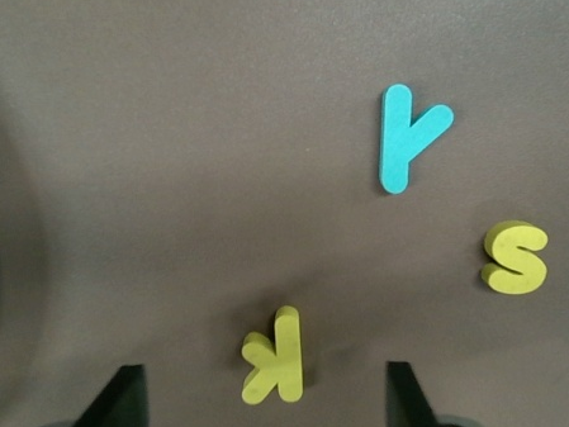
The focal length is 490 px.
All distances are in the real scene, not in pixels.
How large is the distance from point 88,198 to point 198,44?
0.211 feet

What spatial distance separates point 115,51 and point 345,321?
121 millimetres

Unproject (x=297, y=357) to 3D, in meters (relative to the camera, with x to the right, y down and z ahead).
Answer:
(0.005, 0.051, 0.175)

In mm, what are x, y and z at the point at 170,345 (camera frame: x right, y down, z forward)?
(-41, 48, 181)

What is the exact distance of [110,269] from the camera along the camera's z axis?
6.88 inches

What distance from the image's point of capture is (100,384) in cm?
18.4

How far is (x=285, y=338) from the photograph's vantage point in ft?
0.567

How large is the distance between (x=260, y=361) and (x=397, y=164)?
84 mm

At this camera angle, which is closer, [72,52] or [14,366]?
[72,52]

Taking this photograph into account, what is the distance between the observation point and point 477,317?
176 mm

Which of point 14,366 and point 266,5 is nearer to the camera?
point 266,5

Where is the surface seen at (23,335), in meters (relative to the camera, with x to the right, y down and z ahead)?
(-0.094, 0.044, 0.180)

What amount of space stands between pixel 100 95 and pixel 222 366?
104 millimetres

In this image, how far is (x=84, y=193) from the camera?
6.66 inches

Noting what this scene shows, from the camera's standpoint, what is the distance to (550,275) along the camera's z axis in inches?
6.76

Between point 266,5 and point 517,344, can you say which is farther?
point 517,344

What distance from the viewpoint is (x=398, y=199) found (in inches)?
6.59

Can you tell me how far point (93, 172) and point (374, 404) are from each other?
0.430ft

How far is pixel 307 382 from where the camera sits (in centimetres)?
18.3

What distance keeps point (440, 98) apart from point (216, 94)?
74 mm

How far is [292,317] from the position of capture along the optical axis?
0.171 m
